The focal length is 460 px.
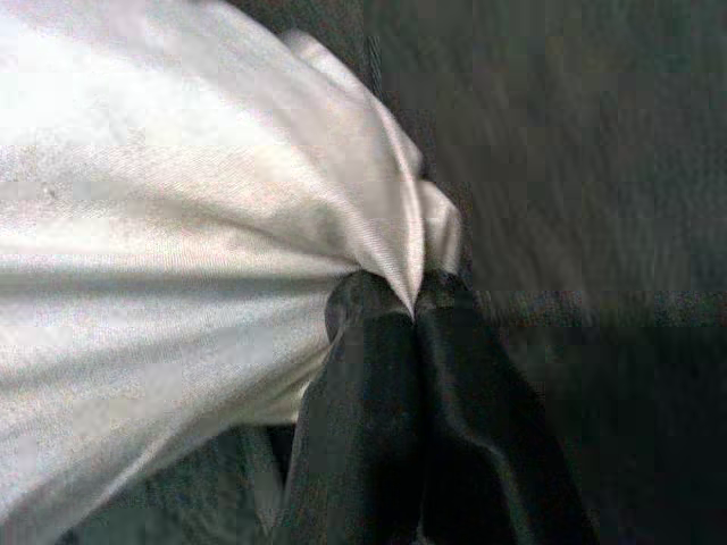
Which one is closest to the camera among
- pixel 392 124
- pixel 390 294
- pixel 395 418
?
pixel 395 418

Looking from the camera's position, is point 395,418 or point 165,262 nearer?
point 395,418

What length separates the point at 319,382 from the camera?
67 mm

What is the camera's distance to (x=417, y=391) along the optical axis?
2.52 inches

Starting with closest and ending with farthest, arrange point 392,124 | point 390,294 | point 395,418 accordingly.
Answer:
point 395,418
point 390,294
point 392,124

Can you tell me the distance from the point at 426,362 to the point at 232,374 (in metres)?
0.045

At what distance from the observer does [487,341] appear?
6.9cm

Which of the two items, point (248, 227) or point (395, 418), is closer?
point (395, 418)

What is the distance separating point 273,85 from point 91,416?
76 mm

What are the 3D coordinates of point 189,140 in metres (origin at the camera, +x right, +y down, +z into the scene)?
(-0.033, -0.024, 0.086)

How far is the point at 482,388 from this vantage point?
61mm

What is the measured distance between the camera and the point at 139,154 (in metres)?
0.086

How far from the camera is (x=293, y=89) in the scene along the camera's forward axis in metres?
0.094

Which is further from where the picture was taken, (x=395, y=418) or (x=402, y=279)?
(x=402, y=279)

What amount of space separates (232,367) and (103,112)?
5.5 centimetres

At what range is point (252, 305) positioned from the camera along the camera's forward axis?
92mm

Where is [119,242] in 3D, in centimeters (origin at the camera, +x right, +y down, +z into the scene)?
(-4.6, -0.5, 8.7)

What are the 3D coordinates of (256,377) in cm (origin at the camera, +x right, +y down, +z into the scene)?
(-2.2, 2.2, 9.6)

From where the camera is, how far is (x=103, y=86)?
8.8 cm

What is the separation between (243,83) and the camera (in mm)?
93

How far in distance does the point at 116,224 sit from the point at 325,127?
0.143 ft

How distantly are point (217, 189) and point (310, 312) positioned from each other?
2.9 centimetres

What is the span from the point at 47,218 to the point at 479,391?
8.4 centimetres
